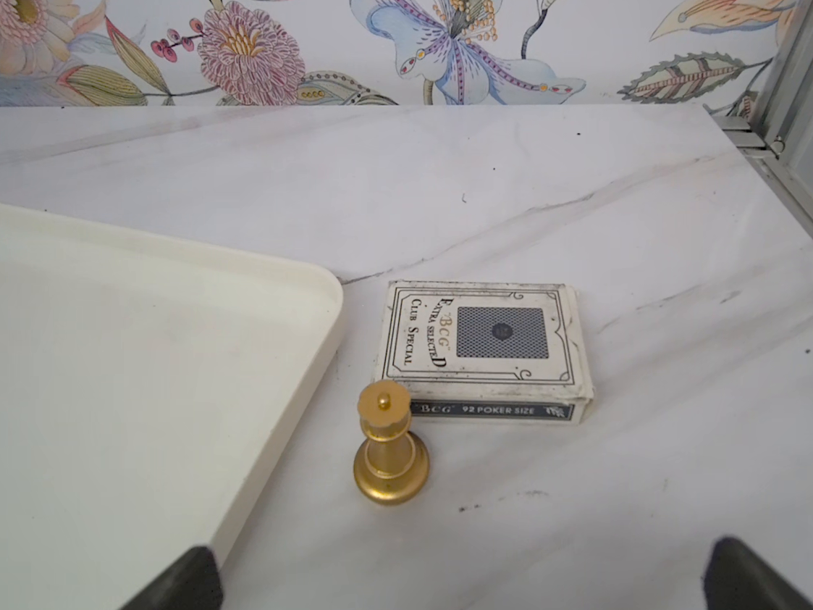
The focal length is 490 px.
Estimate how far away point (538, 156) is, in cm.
37.0
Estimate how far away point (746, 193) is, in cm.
33.6
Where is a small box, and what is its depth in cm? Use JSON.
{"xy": [483, 352], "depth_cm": 21.3}
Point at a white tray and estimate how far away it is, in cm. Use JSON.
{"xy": [48, 382], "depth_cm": 21.0}
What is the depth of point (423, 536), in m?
0.176
